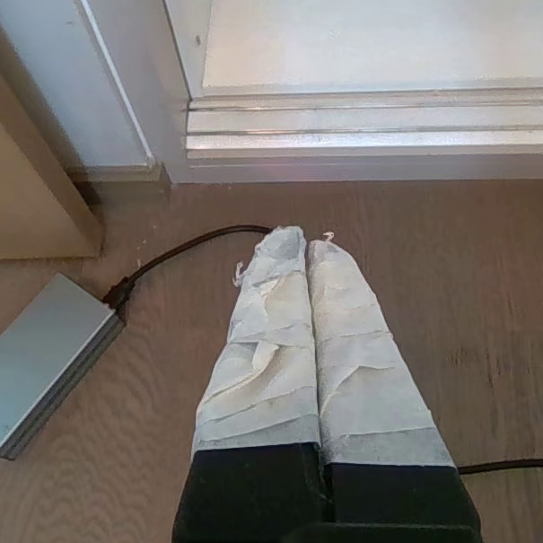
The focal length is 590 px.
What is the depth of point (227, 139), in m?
0.801
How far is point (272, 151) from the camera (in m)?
0.794
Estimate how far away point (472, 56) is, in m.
0.821
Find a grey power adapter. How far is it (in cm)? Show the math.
Location: (11, 391)
Opposite edges: (0, 335), (67, 395)
Span in the image = sqrt((67 - 0)**2 + (395 - 335)**2) = 90 px
True span ~ 10.8 cm
Depth = focal length * true span / span in the image = 590 * 10.8 / 90 = 70.8 cm
